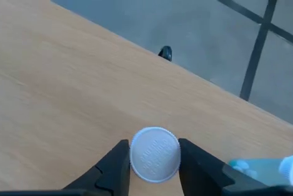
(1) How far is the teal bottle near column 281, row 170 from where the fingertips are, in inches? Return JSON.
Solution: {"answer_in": 3.1}
